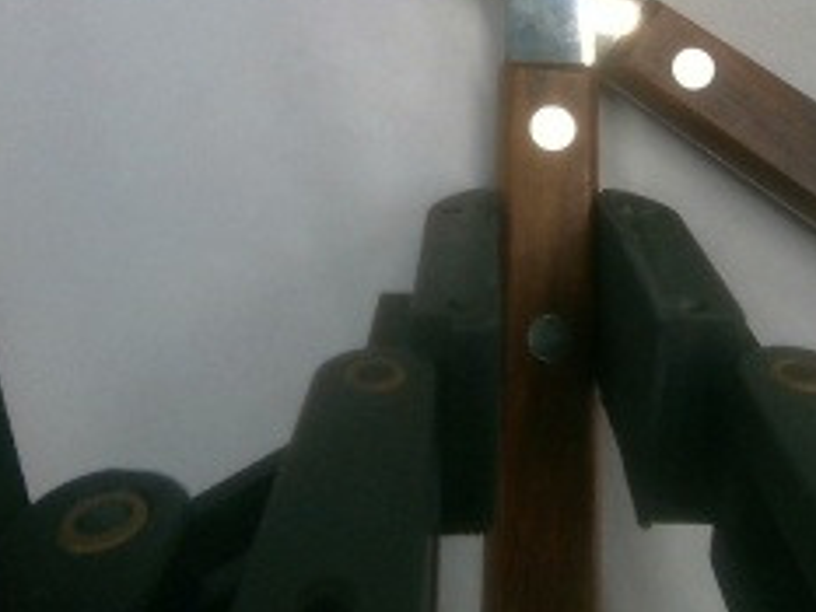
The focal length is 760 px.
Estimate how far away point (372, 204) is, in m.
0.114
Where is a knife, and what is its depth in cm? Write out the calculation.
Position in the image: (537, 543)
Edges: (502, 198), (593, 199)
Span in pixels = √((593 - 502)² + (199 - 198)²) = 91 px
Physical span ≈ 1.0 cm
Distance from the camera = focal length · physical span / span in pixels = 760 · 1.0 / 91 = 8.4 cm
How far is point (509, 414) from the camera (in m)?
0.087
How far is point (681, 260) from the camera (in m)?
0.078
